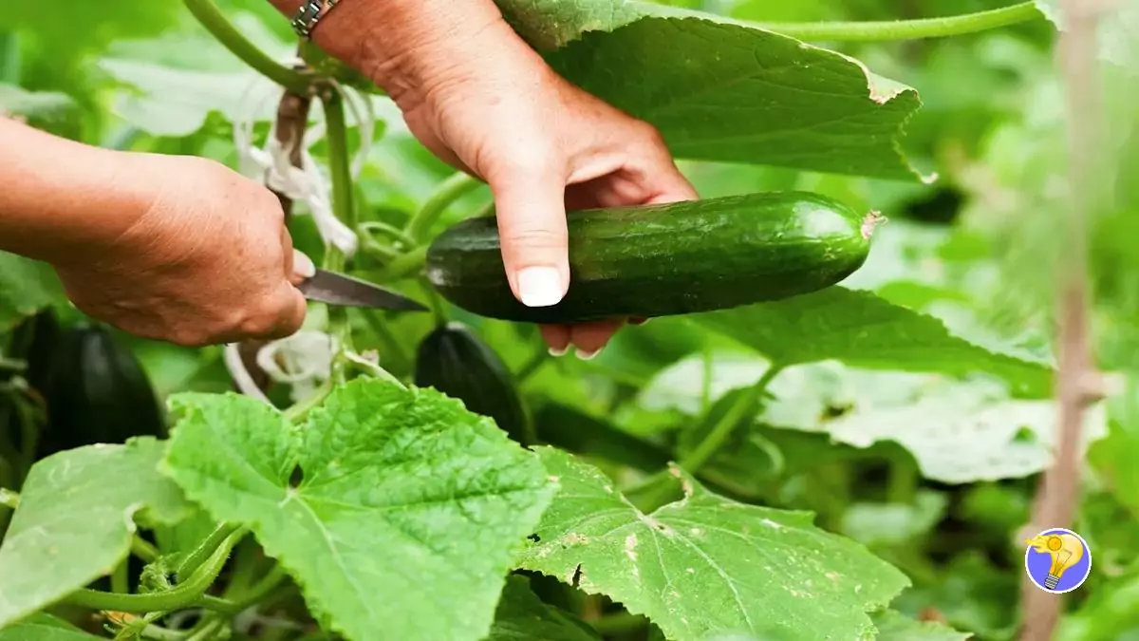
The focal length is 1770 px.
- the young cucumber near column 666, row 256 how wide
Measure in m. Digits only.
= 0.041
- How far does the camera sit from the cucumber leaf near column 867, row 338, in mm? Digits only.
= 762
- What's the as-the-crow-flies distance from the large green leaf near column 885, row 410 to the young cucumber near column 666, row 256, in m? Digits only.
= 0.297
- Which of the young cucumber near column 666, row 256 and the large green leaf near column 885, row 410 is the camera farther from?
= large green leaf
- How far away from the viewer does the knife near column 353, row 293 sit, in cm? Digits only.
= 70.6
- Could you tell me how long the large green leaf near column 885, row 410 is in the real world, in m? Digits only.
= 0.228
